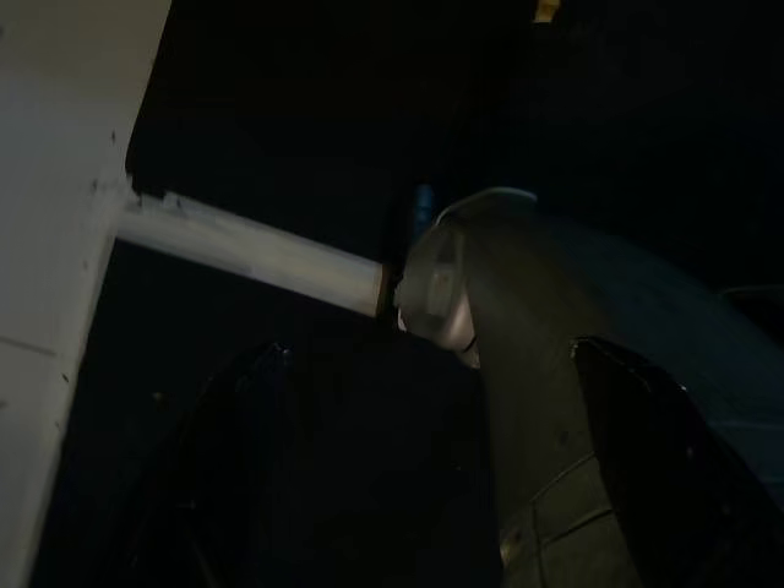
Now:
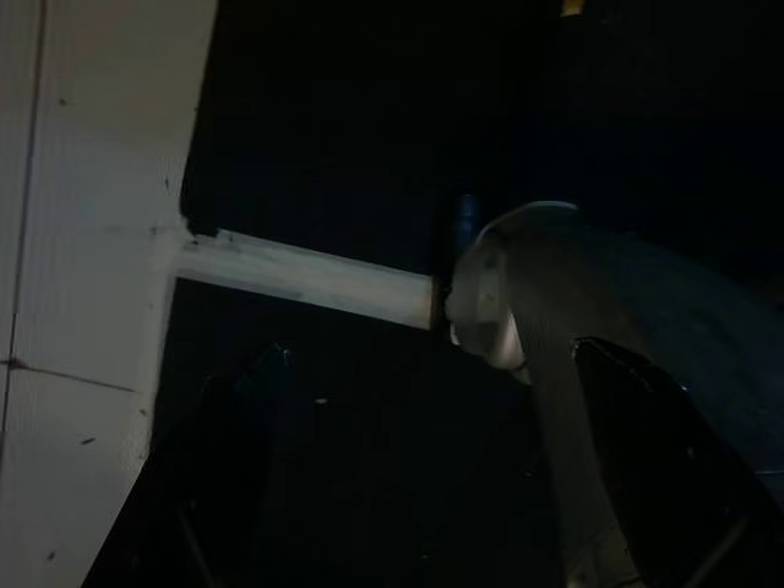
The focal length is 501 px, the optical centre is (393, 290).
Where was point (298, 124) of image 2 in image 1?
[260, 93]
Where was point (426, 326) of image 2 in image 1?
[373, 313]
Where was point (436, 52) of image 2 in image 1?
[408, 39]
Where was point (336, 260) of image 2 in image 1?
[287, 237]
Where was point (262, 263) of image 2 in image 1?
[210, 233]
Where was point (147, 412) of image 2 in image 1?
[69, 378]
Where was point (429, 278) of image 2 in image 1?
[379, 265]
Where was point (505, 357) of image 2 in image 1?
[453, 336]
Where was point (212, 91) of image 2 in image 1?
[172, 47]
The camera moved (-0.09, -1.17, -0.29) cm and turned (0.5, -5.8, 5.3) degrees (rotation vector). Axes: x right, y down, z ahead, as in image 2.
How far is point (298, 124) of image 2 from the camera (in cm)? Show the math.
Same point in image 1: (260, 93)
Lens distortion: small
Without the rotation = (260, 93) rotated by (-0.5, 5.8, -5.3) degrees = (297, 113)
Parallax in y = 113 - 124 = -11 px
Pixels from centre = 113 - 290 = -177 px
Depth = (focal length * move down - pixels from centre * move ahead) / parallax = (501 * (-1.17) - (-177) * (-0.29)) / (-11) = (-586.17 - 51.33) / (-11) = -637.5 / (-11) = 58.0 cm
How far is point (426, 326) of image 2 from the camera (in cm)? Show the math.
Same point in image 1: (373, 313)
Lens distortion: small
Without the rotation = (373, 313) rotated by (-0.5, 5.8, -5.3) degrees = (426, 317)
Parallax in y = 317 - 326 = -9 px, too small to triangulate
Depth by eye ≈ 61.9 cm
